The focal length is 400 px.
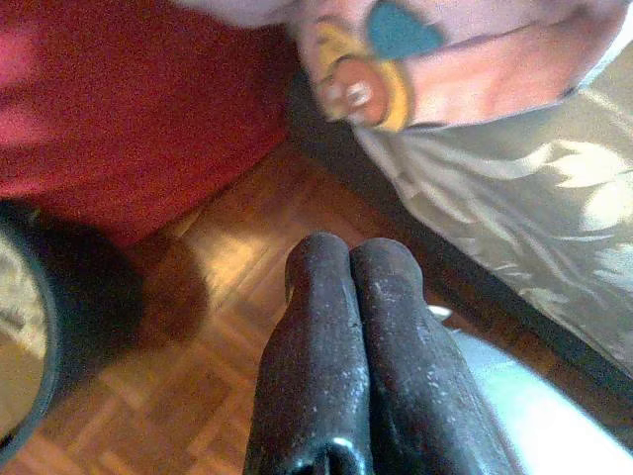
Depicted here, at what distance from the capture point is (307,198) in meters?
0.645

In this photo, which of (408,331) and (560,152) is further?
(560,152)

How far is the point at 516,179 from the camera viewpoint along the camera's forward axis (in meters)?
0.287

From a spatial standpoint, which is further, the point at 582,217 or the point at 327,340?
the point at 582,217

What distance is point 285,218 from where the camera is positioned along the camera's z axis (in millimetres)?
643

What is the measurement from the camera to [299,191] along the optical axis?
0.645 m

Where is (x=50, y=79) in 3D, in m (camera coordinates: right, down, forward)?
(-0.189, -0.110, 0.278)

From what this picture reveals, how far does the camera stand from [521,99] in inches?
8.40

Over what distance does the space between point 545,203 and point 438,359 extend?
0.905 feet

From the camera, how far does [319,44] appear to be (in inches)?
9.65

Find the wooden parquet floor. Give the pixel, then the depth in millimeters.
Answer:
[227,258], 639 millimeters

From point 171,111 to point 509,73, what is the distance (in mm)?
309

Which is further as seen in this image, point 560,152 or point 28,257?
point 28,257

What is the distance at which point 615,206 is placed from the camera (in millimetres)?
271

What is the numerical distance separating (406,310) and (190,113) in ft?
1.319

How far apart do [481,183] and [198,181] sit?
0.362m

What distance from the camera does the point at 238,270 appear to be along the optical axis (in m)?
0.638

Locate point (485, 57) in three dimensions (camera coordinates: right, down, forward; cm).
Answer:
(8.8, -9.6, 21.3)
